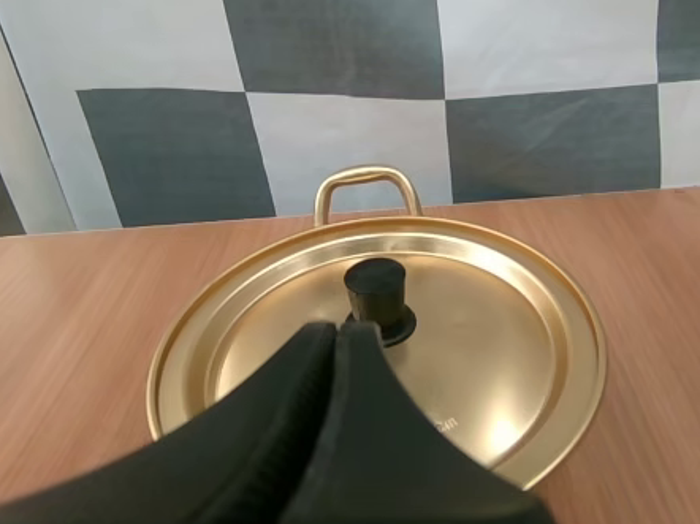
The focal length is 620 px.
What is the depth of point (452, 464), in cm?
6.6
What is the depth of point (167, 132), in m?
0.52
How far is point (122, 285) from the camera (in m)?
0.41
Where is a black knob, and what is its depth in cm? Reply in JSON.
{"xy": [377, 299], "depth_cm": 22.7}
